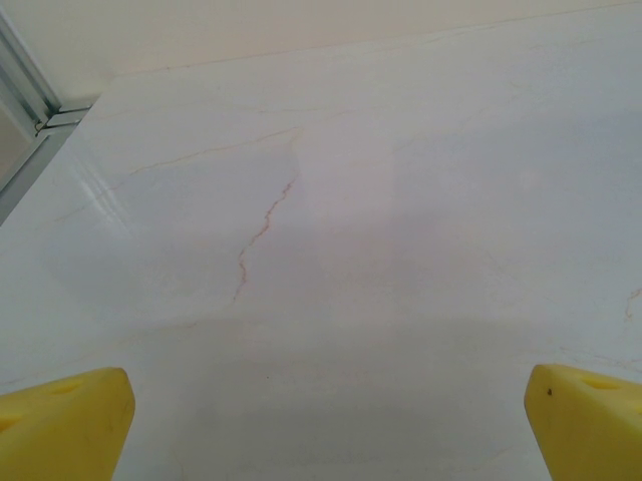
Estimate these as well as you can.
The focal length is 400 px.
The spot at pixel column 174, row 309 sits 0.20 m from the camera.
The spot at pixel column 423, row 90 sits 0.32 m from the camera.
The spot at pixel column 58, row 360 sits 0.19 m from the camera.
